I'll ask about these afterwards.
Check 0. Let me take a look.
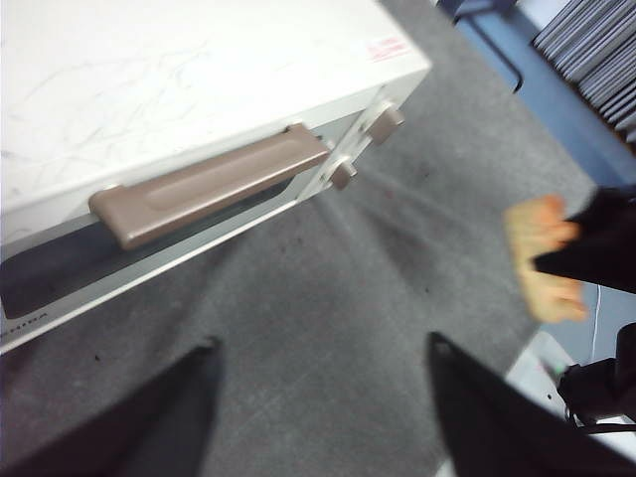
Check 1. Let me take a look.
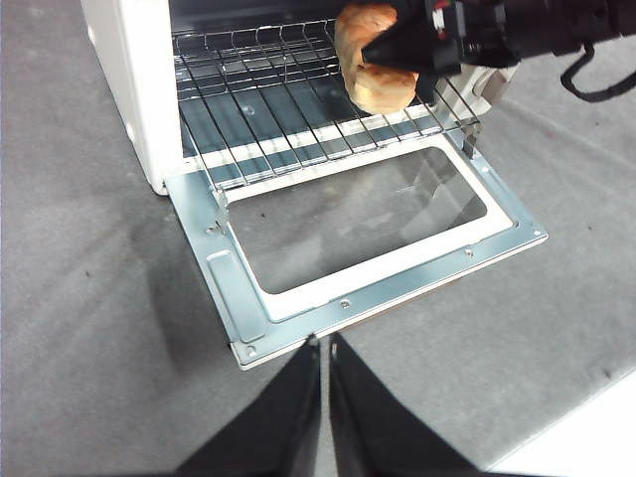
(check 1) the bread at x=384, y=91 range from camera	364 mm
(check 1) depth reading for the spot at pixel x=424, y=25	318 mm
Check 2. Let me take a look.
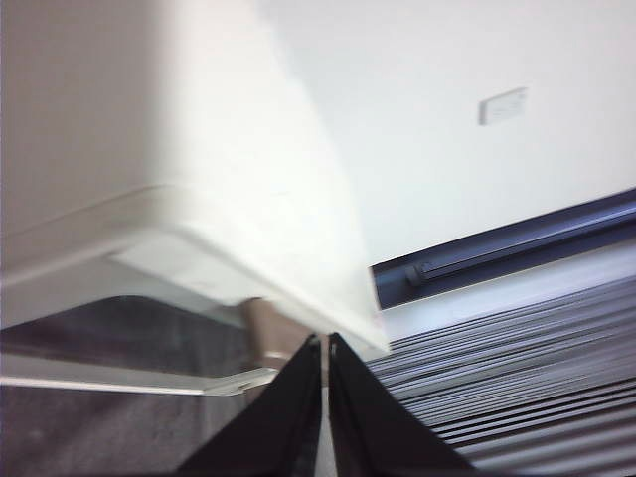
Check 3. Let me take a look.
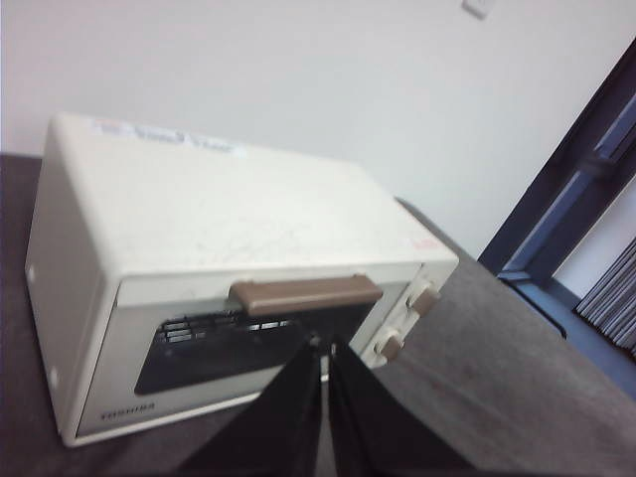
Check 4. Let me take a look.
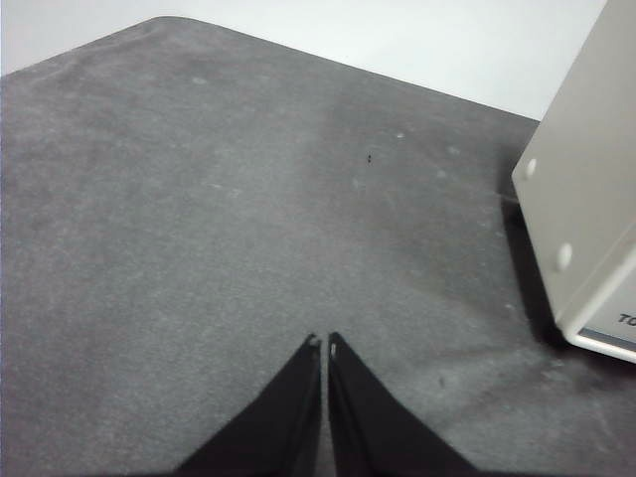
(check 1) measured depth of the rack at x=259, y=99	460 mm
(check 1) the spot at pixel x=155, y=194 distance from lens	394 mm
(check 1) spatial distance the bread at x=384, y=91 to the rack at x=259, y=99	151 mm
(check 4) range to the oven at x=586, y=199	284 mm
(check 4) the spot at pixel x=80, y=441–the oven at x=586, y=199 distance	304 mm
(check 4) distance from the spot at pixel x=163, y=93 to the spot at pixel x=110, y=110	70 mm
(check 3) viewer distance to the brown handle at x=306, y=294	336 mm
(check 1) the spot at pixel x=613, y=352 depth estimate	406 mm
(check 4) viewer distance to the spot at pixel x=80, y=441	192 mm
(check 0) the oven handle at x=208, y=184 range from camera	226 mm
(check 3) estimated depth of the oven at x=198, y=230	321 mm
